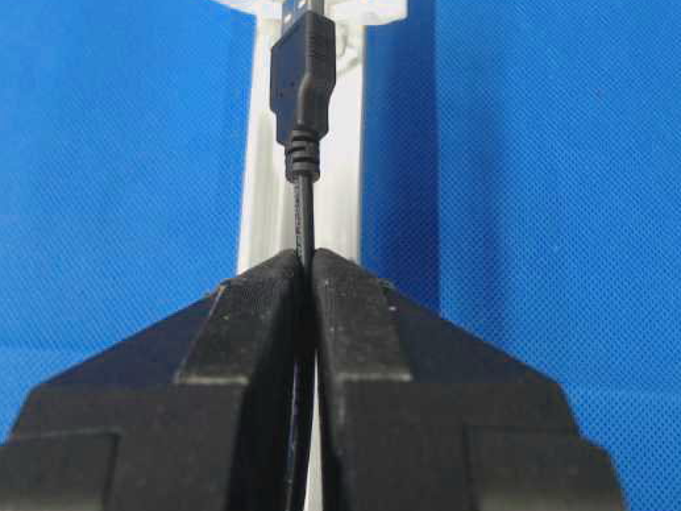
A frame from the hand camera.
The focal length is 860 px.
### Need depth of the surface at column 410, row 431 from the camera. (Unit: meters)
0.075 m

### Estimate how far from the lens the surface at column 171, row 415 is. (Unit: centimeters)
7.4 cm

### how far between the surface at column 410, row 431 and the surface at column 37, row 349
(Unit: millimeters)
171 mm

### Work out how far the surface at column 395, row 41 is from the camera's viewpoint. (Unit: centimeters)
25.8 cm

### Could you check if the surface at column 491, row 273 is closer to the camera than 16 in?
yes

